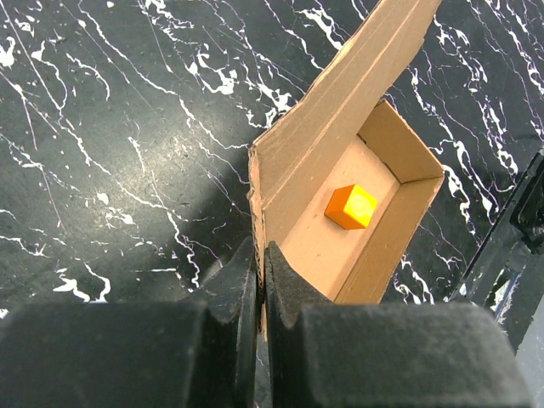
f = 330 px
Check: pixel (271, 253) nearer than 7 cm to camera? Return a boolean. false
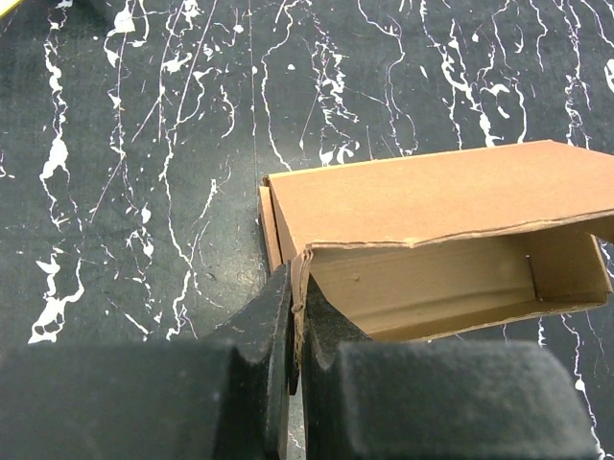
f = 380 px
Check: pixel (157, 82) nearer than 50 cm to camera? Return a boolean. true
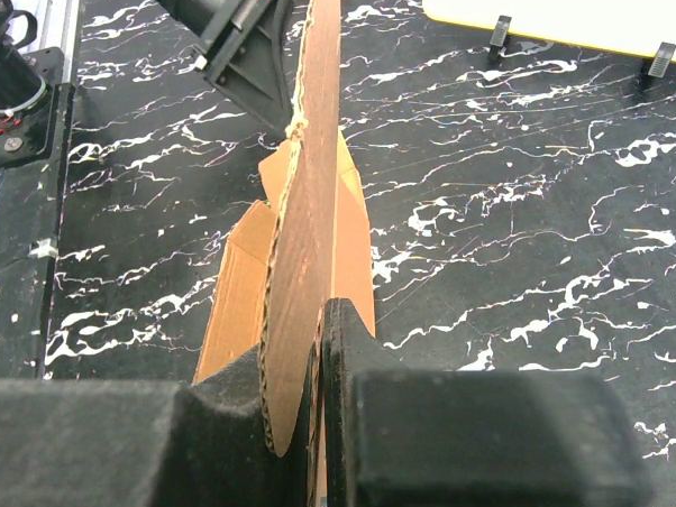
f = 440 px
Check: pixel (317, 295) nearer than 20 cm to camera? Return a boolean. true
